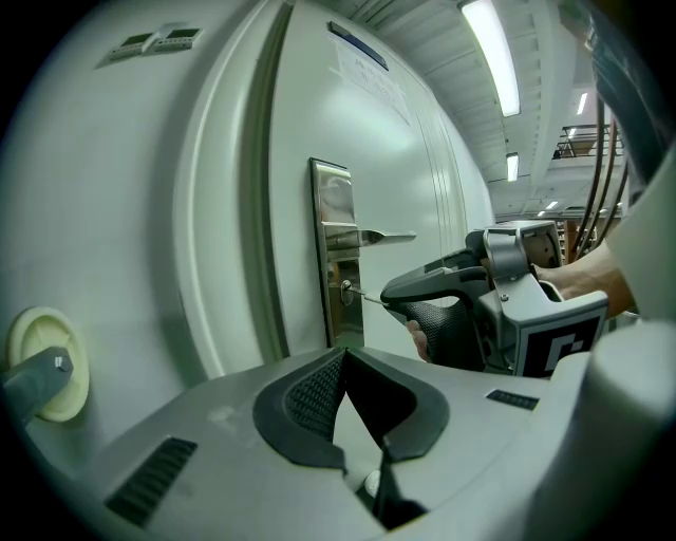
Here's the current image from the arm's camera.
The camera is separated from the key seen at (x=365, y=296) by 0.262 m.
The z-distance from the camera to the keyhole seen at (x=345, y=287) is 0.237 m.
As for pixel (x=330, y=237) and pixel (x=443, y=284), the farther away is pixel (x=330, y=237).
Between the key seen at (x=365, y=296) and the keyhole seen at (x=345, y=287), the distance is 0.046 m.
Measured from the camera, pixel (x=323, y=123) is 0.213 m away.
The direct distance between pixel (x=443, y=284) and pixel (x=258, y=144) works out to 0.273 m.
